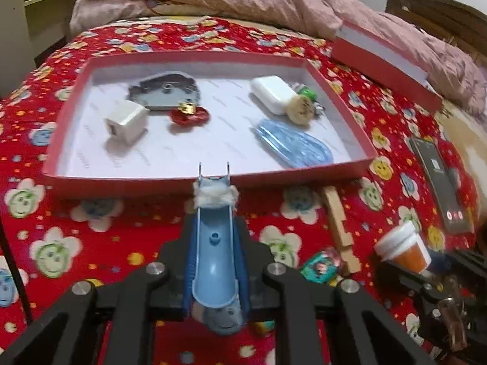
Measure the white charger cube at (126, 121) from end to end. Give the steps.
Actual span ~ 3.6 cm
Opposite edges: (117, 140), (136, 102)
Span in pixels = sqrt((136 - 117)**2 + (140 - 102)**2) = 42 px
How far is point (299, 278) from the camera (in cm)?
7.0
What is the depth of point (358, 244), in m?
0.16
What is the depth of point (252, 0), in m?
0.62
